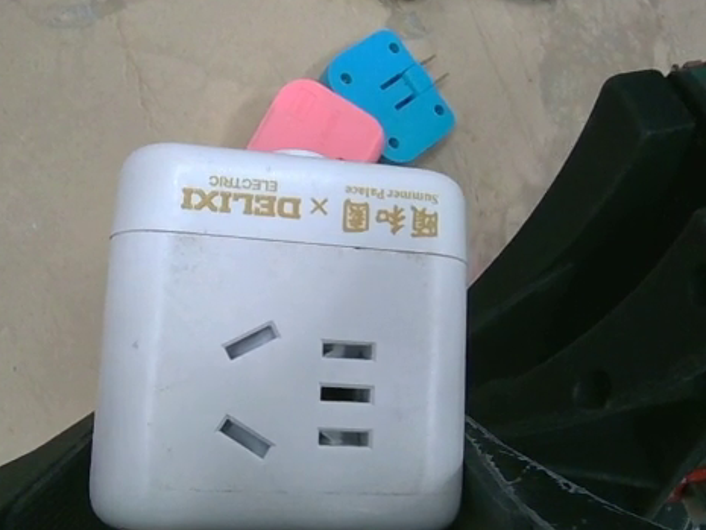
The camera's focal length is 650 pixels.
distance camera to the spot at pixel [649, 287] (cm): 12.4
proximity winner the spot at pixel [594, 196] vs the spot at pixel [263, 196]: spot at pixel [263, 196]
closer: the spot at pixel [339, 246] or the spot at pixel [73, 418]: spot at pixel [339, 246]
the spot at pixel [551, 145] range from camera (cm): 39.9
